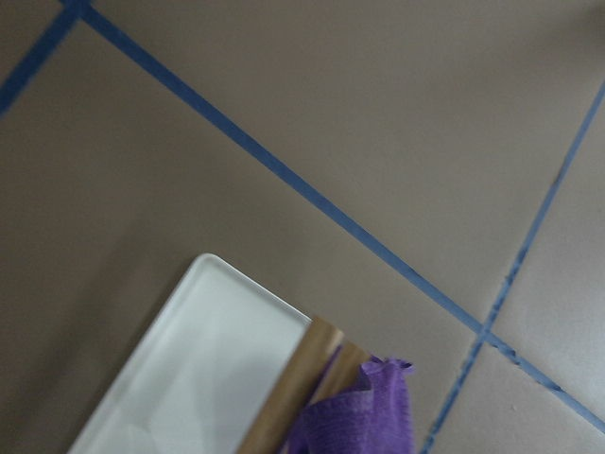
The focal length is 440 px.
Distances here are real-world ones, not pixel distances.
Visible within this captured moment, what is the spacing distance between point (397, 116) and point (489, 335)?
0.22 meters

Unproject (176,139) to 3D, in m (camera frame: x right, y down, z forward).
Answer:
(-0.084, -0.060, 0.291)

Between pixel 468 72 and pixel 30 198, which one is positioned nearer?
pixel 30 198

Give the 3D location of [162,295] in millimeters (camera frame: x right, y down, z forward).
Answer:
(-94, 44, 293)

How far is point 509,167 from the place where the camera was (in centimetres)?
41.6

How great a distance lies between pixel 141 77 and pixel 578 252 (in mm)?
451

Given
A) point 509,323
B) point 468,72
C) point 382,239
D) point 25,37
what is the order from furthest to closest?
point 509,323
point 468,72
point 382,239
point 25,37

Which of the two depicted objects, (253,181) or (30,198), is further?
(253,181)

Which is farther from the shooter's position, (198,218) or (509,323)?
(509,323)

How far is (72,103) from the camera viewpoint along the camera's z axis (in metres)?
0.27

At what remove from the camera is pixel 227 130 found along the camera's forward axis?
0.998 feet

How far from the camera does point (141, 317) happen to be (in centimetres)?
28.8

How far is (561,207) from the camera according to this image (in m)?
0.45

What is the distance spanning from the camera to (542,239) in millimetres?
440

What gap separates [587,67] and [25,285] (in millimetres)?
538

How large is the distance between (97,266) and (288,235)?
13.0 cm

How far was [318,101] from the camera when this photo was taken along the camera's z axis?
0.33 m

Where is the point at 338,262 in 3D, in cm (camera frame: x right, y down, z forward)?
(2.8, 2.6, 34.6)

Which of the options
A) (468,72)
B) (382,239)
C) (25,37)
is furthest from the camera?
(468,72)

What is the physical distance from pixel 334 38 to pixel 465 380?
321mm

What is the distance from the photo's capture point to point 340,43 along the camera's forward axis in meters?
0.34

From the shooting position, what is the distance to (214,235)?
305 mm

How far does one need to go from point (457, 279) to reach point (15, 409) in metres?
0.34
